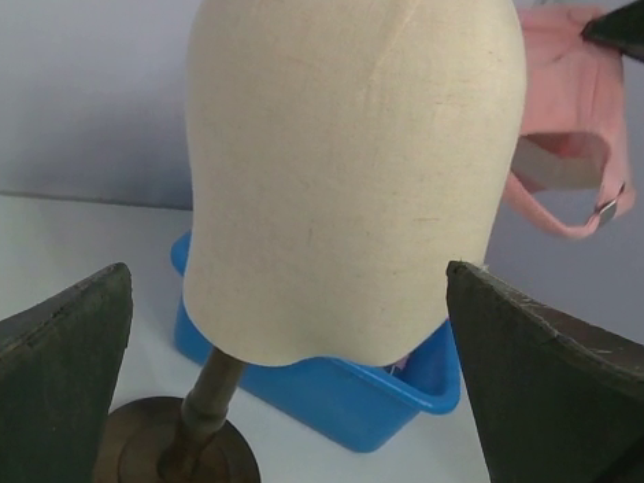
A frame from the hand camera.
1. Who is nearer to the camera, the spot at pixel (595,317) or the spot at pixel (202,323)?
spot at pixel (202,323)
2. which is nearer, the spot at pixel (602,465) or the spot at pixel (465,350)
spot at pixel (602,465)
3. What is the depth value of the spot at pixel (515,279)? (Unit: inches) Digits only.
38.6
4. How far is the spot at pixel (583,350) from me, looking through this camera? (Unit: inches) Digits only.
3.5
5. Please tell me the depth of the spot at pixel (239,238) as seen from the camera. (Unit: inches) Digits only.
10.6
6. what's the real distance the spot at pixel (602,465) to the spot at pixel (515,279)
(Unit: inches) Digits only.
37.5
